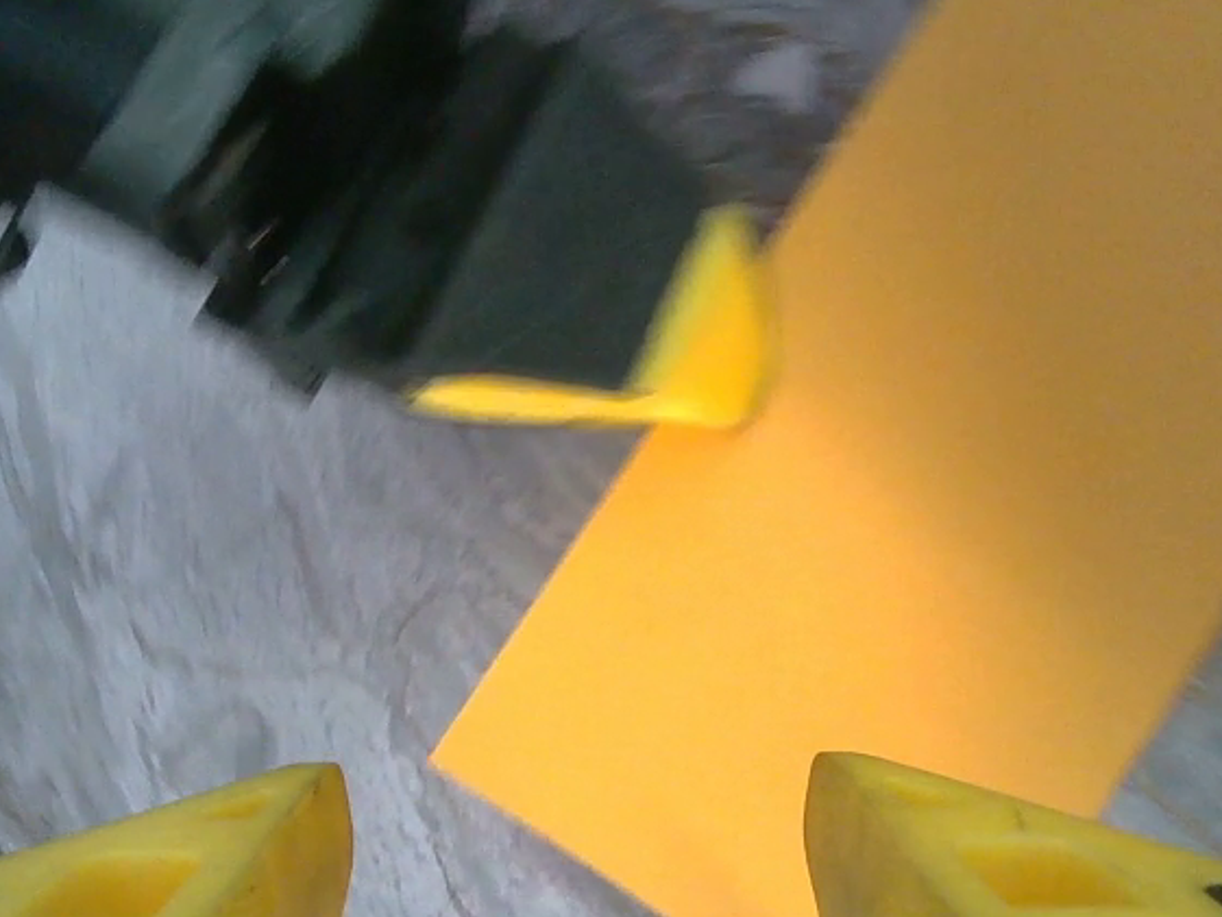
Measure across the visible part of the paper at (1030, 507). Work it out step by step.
True size ≈ 8.8 cm
Edges: (782, 343), (1213, 628)
Size in the image = sqrt((1213 - 782)^2 + (628 - 343)^2) = 517 px
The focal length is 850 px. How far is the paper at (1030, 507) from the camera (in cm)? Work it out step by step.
Depth = focal length * true size / size in the image = 850 * 8.8 / 517 = 14.5 cm
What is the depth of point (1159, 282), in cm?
15.2
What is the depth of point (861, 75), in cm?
19.5
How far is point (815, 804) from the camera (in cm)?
9.0
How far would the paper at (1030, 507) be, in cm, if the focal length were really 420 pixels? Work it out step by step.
Depth = focal length * true size / size in the image = 420 * 8.8 / 517 = 7.1 cm
